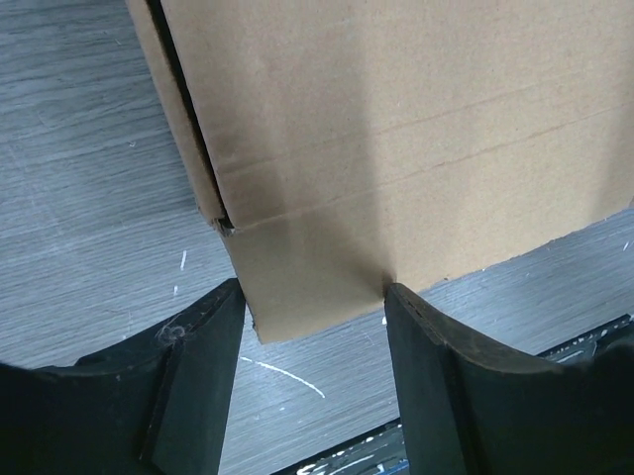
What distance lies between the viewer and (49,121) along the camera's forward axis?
0.14 metres

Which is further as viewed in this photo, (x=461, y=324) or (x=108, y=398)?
(x=461, y=324)

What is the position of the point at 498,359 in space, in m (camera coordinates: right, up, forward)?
(0.035, -0.023, 0.074)

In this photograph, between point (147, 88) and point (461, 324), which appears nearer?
point (461, 324)

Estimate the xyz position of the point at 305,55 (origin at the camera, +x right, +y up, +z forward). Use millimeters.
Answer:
(-3, 48, 100)

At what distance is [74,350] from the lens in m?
0.19

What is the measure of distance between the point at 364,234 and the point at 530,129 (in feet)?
0.23

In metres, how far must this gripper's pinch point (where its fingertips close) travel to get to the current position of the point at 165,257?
0.08

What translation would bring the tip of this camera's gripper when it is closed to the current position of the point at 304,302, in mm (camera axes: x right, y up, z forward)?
(-2, -6, -11)

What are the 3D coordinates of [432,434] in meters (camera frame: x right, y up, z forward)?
(0.026, -0.044, 0.087)

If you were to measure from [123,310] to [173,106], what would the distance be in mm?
124

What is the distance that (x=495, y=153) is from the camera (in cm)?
13.7

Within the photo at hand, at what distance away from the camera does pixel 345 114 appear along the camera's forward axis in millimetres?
111

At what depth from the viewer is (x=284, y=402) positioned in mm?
259

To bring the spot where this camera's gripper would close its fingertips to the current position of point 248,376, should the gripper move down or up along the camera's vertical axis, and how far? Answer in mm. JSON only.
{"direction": "down", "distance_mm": 67}

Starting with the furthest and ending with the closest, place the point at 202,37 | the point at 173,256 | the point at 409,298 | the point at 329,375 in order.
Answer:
1. the point at 329,375
2. the point at 173,256
3. the point at 409,298
4. the point at 202,37

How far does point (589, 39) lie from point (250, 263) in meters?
0.14

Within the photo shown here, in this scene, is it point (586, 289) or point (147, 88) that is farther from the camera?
point (586, 289)

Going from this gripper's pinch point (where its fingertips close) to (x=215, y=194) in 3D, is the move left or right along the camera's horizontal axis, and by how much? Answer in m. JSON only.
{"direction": "left", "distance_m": 0.027}

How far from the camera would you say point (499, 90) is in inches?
4.94

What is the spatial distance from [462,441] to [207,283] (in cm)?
15.1

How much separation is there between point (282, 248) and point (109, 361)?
6.4 cm

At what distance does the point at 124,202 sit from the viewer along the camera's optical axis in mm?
163

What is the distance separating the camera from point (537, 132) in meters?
0.14

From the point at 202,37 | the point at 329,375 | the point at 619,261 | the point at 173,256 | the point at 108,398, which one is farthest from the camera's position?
the point at 619,261

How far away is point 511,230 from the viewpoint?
0.521 ft
